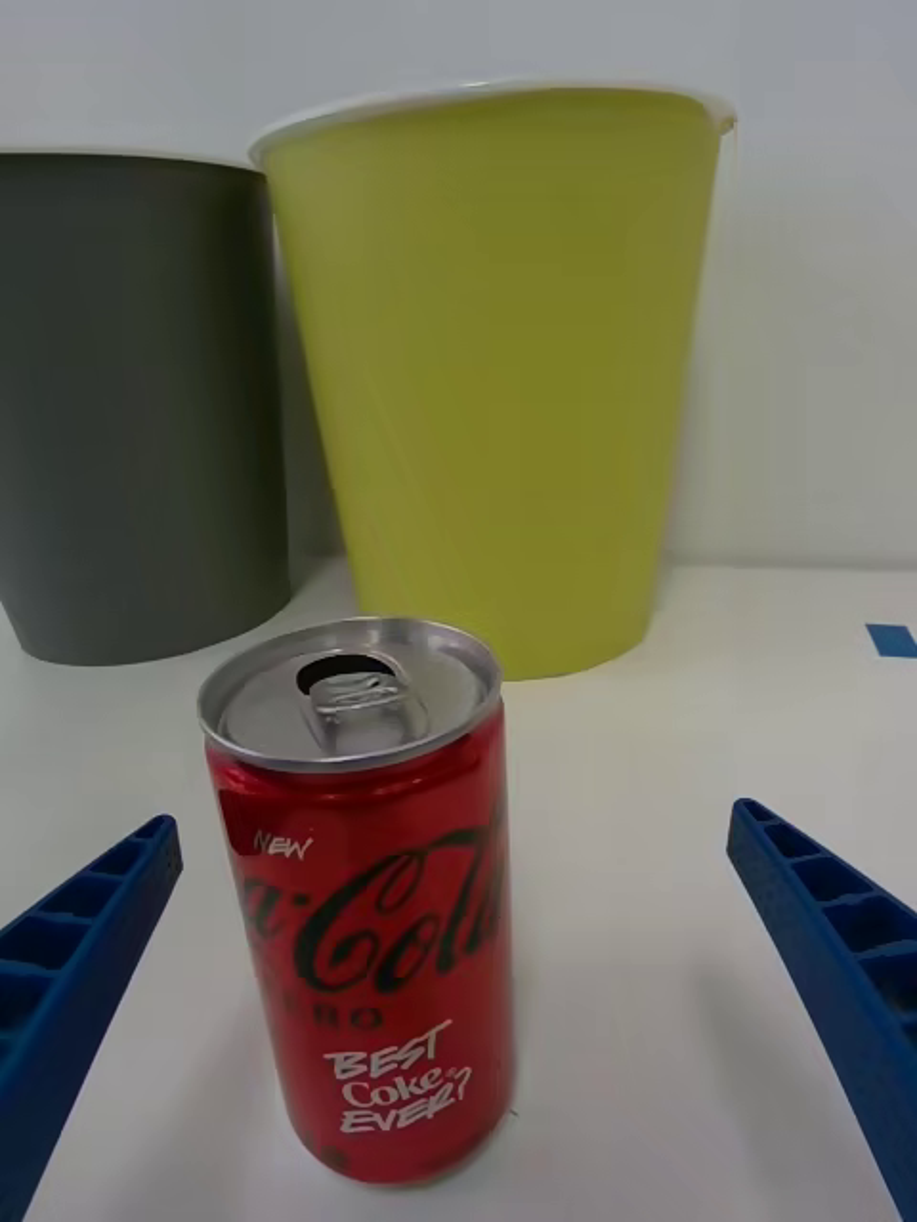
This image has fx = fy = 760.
Measured across, the can comes to 0.048 m.
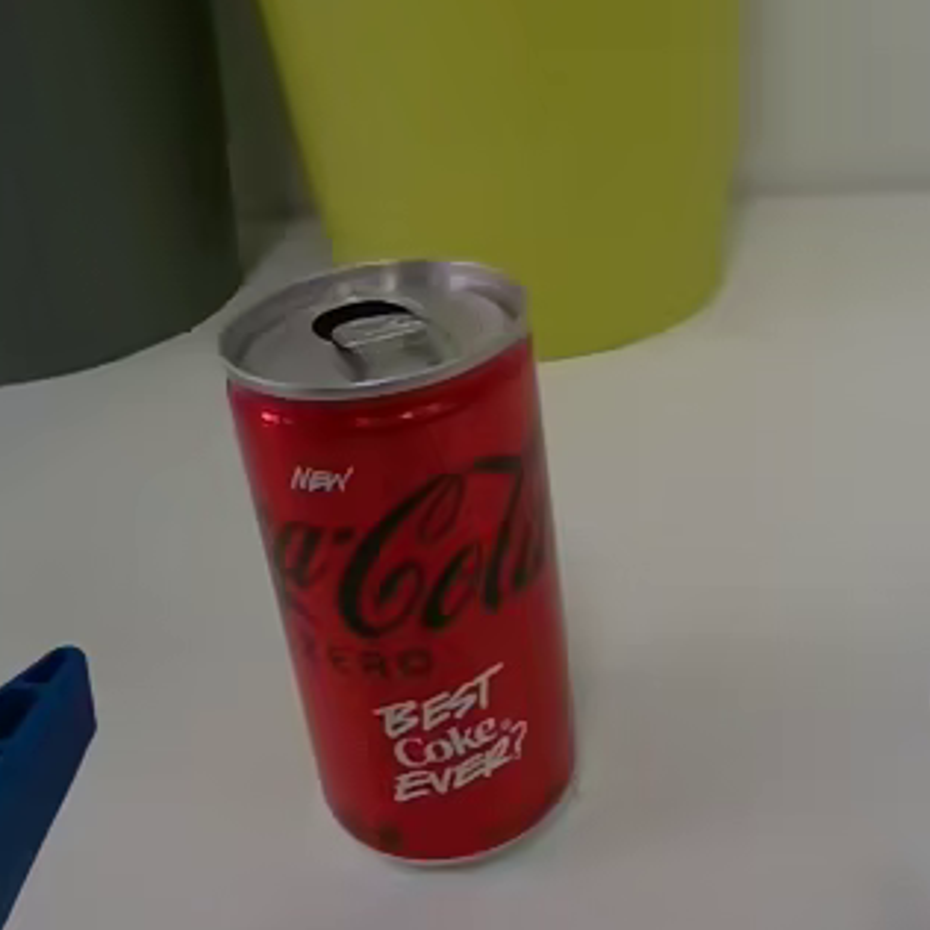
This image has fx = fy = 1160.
Measured across, the small red can comes to 0.048 m.
